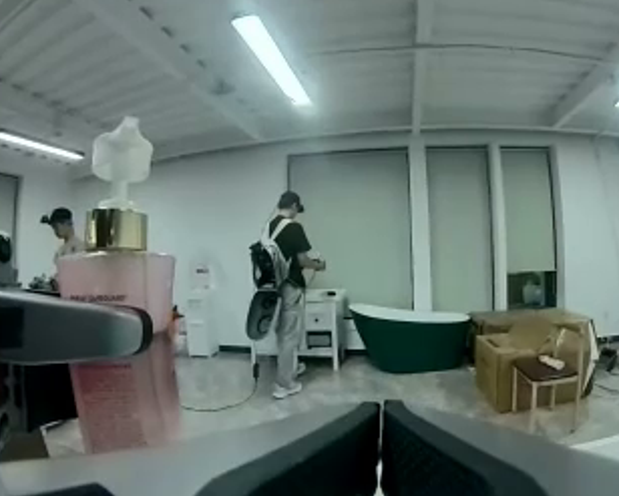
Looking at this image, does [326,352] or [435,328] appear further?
[326,352]

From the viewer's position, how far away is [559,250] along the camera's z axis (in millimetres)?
2912

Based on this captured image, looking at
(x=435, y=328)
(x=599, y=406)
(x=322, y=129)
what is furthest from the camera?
(x=322, y=129)

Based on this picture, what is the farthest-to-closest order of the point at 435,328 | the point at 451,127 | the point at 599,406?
the point at 451,127 > the point at 435,328 > the point at 599,406

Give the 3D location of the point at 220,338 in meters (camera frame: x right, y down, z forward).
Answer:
(-1.252, 1.222, 4.156)

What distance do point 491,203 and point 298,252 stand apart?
94.58 inches

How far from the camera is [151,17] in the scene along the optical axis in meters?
1.907

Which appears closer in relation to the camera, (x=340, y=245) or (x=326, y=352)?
(x=326, y=352)

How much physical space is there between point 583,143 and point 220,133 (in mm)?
4821

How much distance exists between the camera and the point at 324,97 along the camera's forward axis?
313.5 cm

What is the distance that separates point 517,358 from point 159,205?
4864mm

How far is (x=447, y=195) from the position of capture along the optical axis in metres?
3.435

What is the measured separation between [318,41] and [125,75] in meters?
1.883

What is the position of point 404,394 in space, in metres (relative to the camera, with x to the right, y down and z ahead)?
(0.789, 1.294, 2.400)

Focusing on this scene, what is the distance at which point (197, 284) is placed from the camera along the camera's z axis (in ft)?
13.412

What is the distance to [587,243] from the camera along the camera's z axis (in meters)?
2.731

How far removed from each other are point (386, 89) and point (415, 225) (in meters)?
1.588

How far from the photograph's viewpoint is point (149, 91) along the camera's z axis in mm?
2966

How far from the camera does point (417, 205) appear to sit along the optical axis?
136.46 inches

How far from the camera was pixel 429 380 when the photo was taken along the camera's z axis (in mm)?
2600

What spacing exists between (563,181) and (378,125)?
2.429m

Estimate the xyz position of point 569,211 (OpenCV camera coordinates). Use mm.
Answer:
(3120, -473, 2826)

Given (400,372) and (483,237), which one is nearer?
(400,372)
